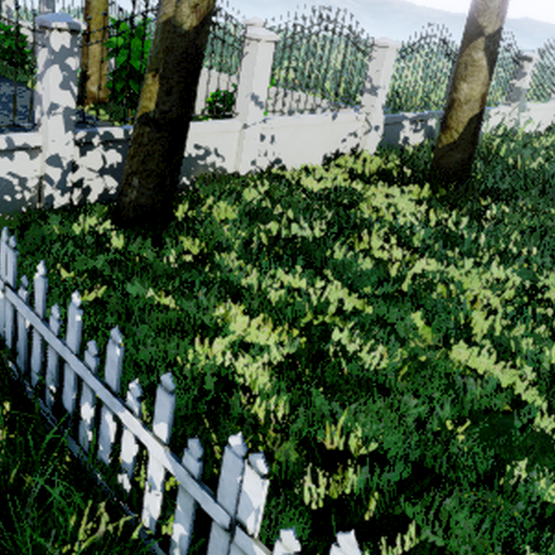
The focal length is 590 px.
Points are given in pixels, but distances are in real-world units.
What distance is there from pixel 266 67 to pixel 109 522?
6.90 meters

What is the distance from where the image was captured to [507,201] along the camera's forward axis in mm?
9717

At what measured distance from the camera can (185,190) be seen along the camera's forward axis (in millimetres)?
7886

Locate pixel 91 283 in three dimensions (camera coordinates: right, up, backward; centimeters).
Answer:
(-184, -4, -565)

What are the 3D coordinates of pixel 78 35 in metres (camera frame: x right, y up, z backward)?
(-2.23, 2.71, -6.03)

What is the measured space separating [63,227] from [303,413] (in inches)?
141

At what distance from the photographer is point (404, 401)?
468 cm

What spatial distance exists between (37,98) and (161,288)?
9.28 feet

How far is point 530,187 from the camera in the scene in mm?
10985

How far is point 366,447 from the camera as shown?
4.33 m

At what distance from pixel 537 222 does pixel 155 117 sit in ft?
18.6

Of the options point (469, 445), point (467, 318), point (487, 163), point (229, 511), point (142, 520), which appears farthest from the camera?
point (487, 163)

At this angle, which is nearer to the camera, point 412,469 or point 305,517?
point 305,517

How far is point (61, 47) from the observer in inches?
234

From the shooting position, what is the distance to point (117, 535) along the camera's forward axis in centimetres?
333

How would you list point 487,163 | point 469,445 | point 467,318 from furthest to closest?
point 487,163, point 467,318, point 469,445

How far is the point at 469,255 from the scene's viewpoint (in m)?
7.69

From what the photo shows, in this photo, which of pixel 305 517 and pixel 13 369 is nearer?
pixel 305 517

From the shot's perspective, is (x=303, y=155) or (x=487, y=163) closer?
(x=303, y=155)

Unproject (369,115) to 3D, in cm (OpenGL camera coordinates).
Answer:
(168, 310, -1111)

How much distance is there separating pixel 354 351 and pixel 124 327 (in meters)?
1.89

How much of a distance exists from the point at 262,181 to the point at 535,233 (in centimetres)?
378

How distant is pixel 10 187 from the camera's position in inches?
251
